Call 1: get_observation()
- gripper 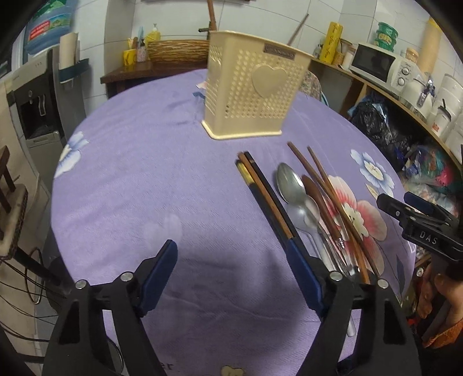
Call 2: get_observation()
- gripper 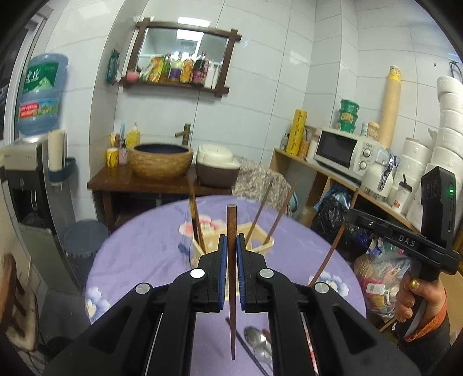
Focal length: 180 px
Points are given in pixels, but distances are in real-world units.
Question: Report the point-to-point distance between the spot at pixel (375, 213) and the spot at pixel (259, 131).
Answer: around 103.2 centimeters

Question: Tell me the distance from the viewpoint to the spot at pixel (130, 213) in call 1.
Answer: around 14.8 centimeters

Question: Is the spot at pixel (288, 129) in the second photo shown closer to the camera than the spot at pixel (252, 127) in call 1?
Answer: nope

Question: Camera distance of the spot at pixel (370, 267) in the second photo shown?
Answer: around 56.4 centimeters

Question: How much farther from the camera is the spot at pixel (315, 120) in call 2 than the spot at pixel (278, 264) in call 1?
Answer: 107.4 centimeters

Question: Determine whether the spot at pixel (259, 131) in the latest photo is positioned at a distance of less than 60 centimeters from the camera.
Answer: nope

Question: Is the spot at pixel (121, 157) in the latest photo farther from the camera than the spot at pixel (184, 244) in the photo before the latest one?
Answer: yep

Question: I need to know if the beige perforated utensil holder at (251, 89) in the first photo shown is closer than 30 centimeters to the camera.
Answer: yep

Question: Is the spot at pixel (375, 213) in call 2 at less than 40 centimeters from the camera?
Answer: nope

